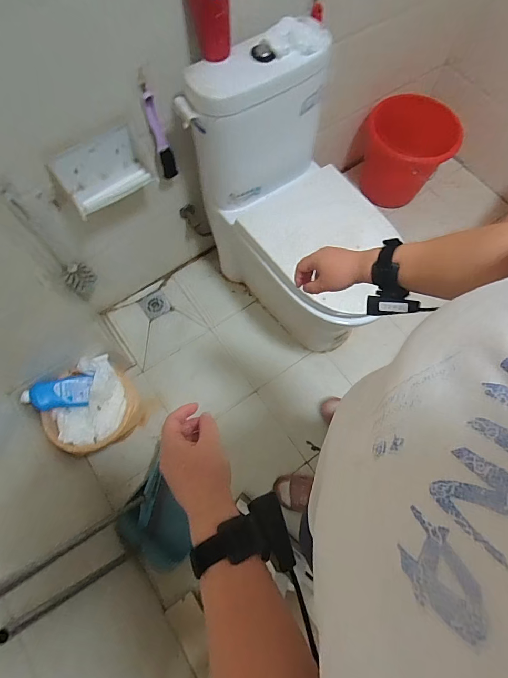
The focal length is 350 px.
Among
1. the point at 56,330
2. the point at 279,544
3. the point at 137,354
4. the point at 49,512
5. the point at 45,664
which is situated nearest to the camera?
the point at 279,544

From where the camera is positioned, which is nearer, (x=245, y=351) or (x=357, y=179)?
(x=245, y=351)

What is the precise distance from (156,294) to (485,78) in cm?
159.7

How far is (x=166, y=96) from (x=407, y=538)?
3.136ft

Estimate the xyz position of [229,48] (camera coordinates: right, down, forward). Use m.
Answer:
(-0.053, -0.630, 0.762)

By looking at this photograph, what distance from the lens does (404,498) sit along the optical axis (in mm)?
189

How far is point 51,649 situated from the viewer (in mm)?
665

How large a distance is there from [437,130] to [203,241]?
1.150 m

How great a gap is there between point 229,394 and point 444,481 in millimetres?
1107

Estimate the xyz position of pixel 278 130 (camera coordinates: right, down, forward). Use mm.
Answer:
(64, -550, 926)

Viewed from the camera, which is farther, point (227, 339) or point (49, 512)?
point (227, 339)

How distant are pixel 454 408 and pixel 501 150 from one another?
1.891 metres

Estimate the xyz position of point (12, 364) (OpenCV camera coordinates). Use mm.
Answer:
(-753, 79, 1093)

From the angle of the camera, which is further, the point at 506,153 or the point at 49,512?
the point at 506,153

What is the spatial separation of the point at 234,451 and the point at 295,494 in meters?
0.245

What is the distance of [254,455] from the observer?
1.185 metres

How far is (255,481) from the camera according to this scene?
116.8 centimetres

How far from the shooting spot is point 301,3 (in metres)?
0.944

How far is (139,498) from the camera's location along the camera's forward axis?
0.987 meters

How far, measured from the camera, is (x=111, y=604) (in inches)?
33.67

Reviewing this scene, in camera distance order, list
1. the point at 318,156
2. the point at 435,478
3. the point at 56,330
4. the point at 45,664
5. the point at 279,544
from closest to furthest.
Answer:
the point at 435,478, the point at 279,544, the point at 45,664, the point at 56,330, the point at 318,156

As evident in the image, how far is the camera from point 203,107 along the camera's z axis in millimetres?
785

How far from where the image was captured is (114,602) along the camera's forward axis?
86.7cm
